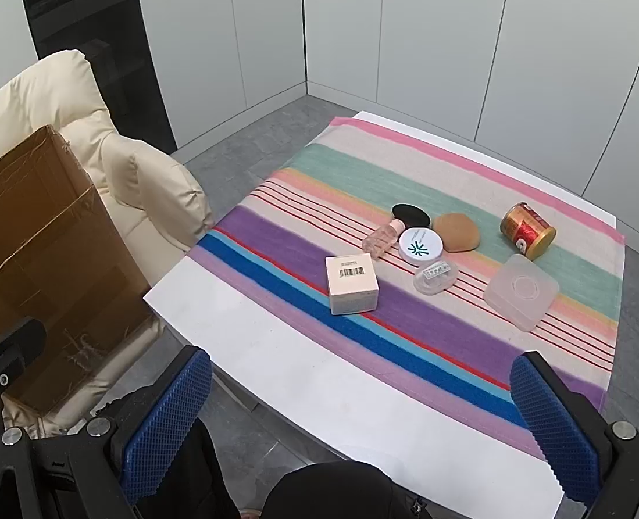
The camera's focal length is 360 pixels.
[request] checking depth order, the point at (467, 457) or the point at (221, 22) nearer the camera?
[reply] the point at (467, 457)
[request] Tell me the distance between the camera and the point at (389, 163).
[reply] roughly 575 mm
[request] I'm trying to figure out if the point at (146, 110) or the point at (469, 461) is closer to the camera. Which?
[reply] the point at (469, 461)
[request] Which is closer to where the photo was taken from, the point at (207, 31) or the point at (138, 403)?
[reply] the point at (138, 403)
